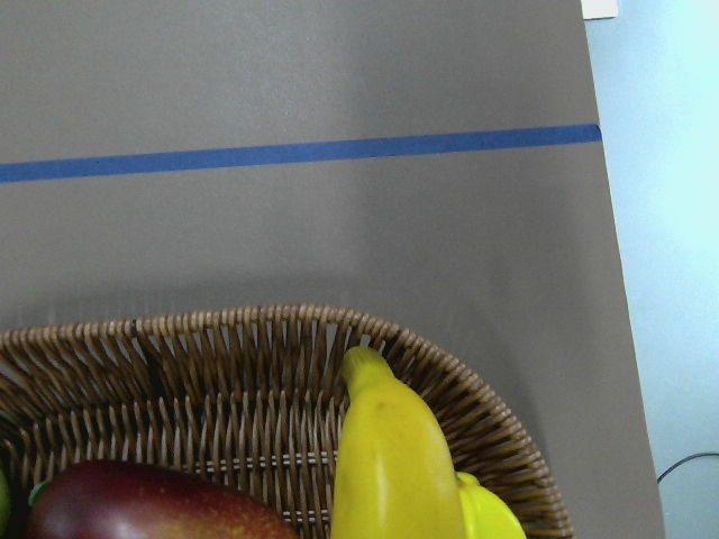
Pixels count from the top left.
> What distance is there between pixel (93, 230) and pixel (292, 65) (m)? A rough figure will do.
0.13 m
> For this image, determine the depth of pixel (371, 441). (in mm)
154 mm
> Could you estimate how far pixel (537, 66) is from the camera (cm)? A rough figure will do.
27 cm
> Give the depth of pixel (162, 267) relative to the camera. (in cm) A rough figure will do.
25 cm
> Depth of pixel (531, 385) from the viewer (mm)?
245 mm
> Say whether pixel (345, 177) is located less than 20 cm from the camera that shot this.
no
